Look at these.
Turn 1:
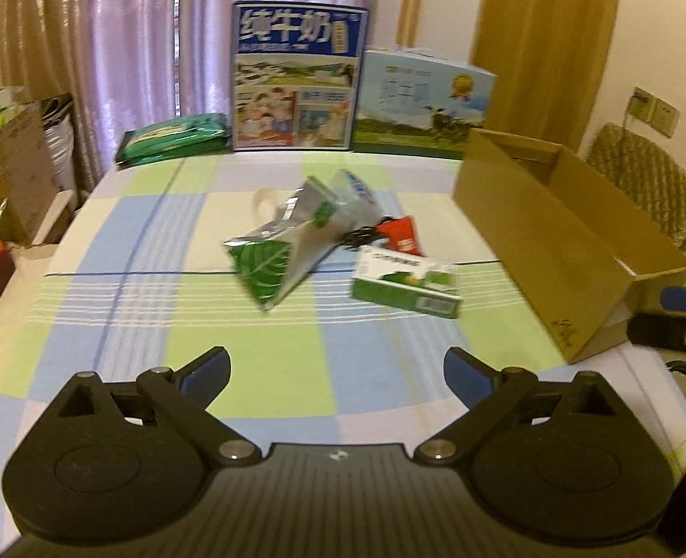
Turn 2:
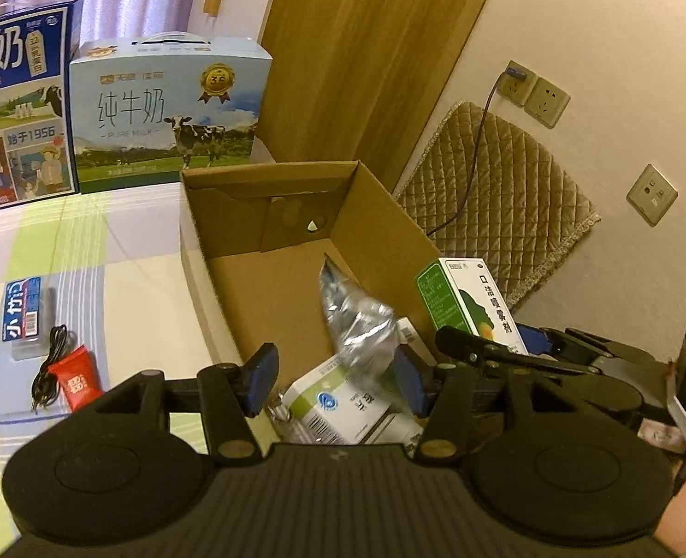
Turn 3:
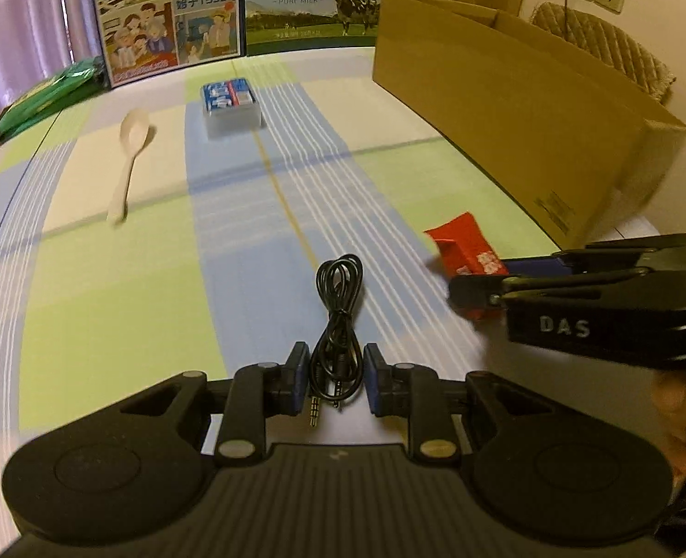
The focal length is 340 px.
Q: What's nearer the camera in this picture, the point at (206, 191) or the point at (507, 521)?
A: the point at (507, 521)
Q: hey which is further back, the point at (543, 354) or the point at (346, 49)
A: the point at (346, 49)
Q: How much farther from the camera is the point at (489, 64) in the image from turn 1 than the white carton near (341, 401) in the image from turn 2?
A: 38.1 centimetres
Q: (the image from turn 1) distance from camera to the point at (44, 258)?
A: about 67.0 centimetres
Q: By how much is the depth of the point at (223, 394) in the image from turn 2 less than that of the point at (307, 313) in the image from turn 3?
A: 11.3 centimetres
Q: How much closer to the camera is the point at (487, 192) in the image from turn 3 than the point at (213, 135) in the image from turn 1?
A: 26.3 centimetres
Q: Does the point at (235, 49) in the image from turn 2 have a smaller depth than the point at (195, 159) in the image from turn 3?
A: nope
